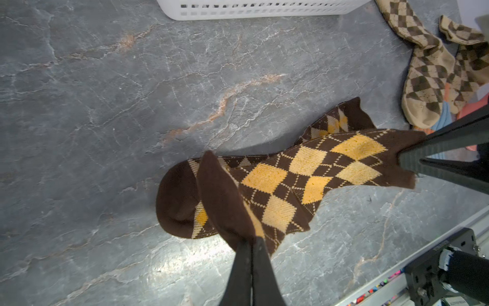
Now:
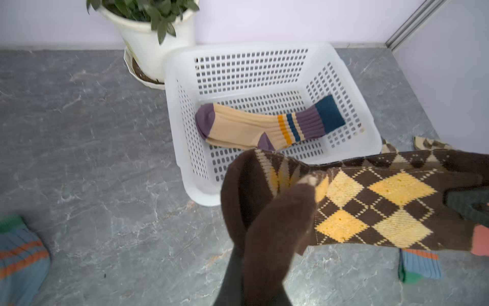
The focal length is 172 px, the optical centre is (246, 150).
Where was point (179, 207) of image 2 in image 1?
[103, 45]
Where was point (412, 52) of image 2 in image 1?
out of view
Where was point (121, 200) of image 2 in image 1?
out of view
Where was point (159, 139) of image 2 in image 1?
out of view
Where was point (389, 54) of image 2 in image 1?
out of view
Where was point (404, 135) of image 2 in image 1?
[430, 14]
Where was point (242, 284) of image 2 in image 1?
on the gripper
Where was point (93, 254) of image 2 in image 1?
out of view
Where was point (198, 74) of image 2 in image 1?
out of view
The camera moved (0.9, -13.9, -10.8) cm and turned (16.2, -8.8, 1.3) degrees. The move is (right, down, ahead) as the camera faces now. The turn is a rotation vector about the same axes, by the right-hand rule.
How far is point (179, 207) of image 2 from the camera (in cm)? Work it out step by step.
Same point in image 1: (103, 45)
Lens distortion: small, but non-square pixels can throw off triangulation
Estimated depth ≈ 32.0 cm
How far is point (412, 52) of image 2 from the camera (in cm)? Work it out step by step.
Same point in image 1: out of view, so can't triangulate
Estimated depth ≈ 55.3 cm
